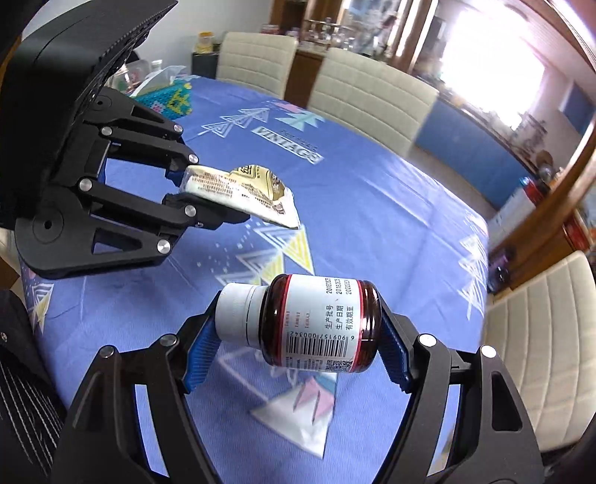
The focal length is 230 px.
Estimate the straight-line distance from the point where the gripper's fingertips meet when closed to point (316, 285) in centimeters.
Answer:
4.5

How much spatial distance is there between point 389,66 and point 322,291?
75.1 cm

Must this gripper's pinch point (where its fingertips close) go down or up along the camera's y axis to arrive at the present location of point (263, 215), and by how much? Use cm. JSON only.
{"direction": "up", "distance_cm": 5.0}

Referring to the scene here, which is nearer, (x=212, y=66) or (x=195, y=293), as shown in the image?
(x=195, y=293)

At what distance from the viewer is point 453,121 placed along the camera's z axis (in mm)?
2004

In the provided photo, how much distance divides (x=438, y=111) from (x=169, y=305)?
3060 mm

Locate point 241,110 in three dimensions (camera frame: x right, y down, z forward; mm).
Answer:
(-147, -342, 523)

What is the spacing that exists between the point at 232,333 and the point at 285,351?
0.02 meters

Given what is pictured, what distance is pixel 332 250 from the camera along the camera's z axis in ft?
1.00

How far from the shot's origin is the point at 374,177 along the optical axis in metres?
0.43

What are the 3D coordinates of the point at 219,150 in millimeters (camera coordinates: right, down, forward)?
(-147, -170, 397)

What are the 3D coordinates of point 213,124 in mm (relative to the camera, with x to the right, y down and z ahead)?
(-192, -266, 457)

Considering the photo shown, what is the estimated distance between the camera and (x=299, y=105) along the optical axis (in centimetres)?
148.6

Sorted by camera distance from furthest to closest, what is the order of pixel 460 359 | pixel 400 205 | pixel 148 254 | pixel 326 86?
pixel 326 86
pixel 400 205
pixel 148 254
pixel 460 359

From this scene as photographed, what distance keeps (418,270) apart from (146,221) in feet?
1.10

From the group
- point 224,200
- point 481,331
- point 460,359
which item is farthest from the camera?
point 481,331

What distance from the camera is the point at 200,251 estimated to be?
26.7 centimetres

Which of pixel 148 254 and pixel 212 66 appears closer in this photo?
pixel 148 254

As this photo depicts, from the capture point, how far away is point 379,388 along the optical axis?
0.657ft

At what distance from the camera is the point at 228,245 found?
0.918 ft

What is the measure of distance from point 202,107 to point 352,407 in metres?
0.70

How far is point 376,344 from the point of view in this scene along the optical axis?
0.08 meters

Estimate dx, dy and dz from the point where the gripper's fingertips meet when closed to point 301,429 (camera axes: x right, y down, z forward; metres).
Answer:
(0.003, 0.145, 0.036)

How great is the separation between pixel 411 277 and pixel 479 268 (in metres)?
0.19

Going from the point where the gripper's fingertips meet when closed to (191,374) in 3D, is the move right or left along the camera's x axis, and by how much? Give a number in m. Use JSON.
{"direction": "left", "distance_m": 0.037}

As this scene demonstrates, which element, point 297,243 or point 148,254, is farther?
point 297,243

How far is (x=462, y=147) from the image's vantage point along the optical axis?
6.948 feet
